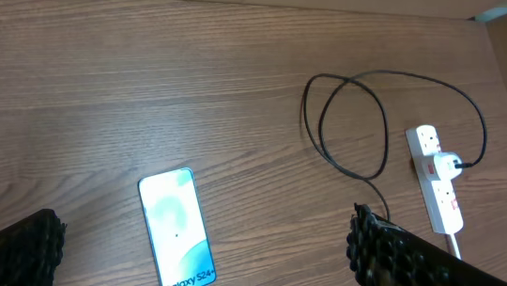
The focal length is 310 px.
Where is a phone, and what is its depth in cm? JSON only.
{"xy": [178, 229], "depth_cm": 40.8}
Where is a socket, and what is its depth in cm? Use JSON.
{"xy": [436, 178], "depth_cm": 56.1}
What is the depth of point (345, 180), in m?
0.538
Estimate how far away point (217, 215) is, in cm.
44.1
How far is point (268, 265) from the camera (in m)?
0.453
